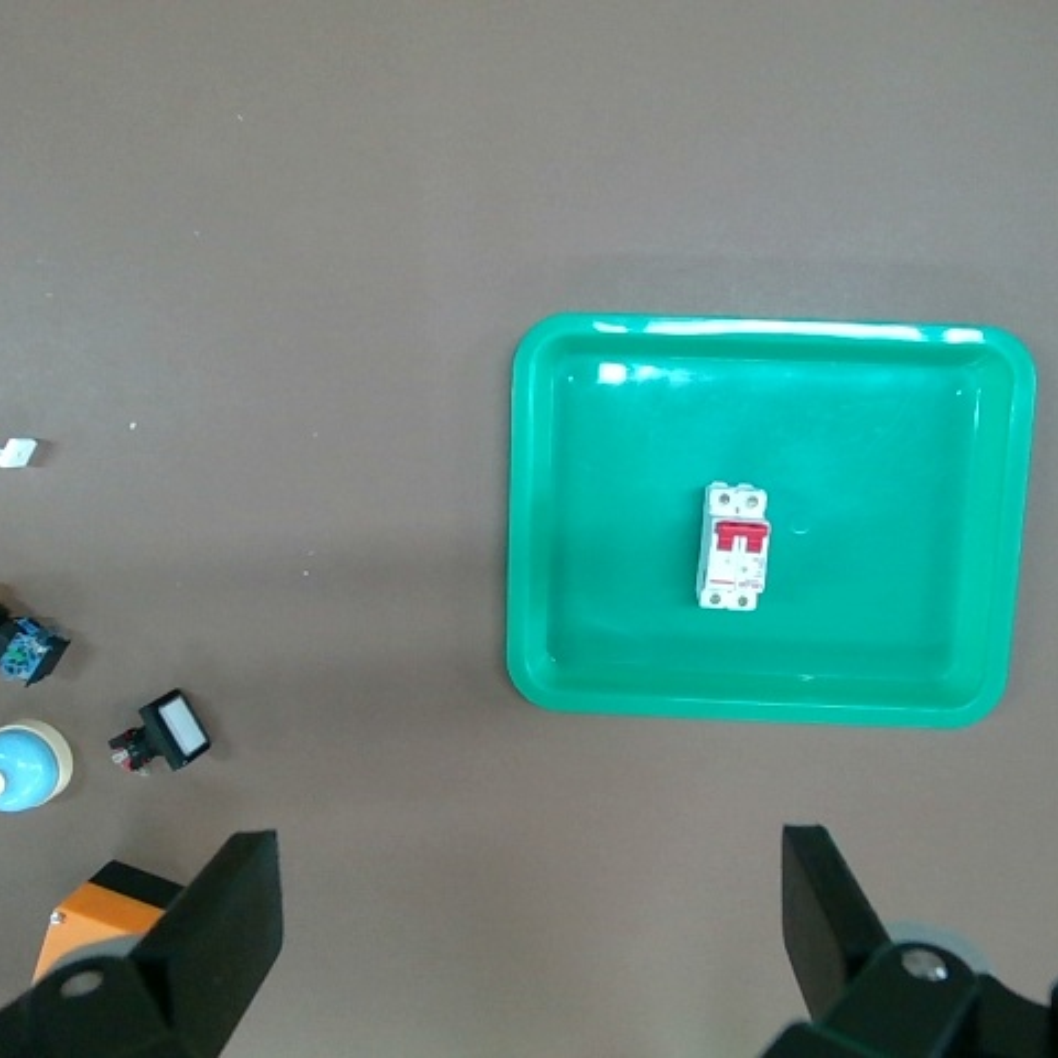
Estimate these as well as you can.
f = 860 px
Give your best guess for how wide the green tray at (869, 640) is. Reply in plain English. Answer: The real-world width of the green tray at (869, 640) is close to 34 centimetres.
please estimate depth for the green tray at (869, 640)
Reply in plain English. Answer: The green tray at (869, 640) has a depth from the camera of 59 centimetres.
